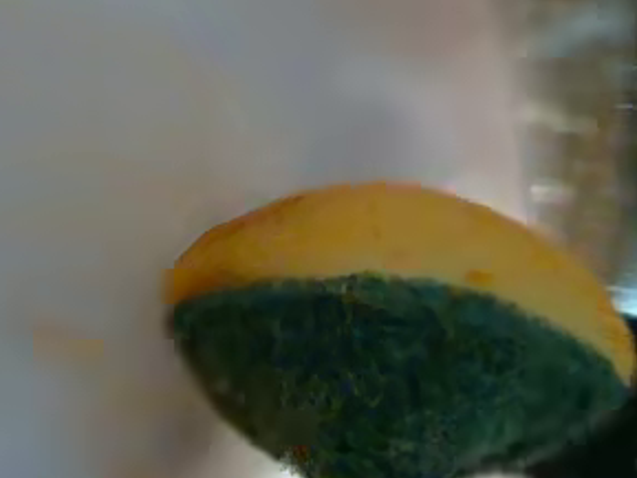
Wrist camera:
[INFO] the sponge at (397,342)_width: 4.0cm
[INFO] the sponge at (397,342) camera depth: 7.2cm
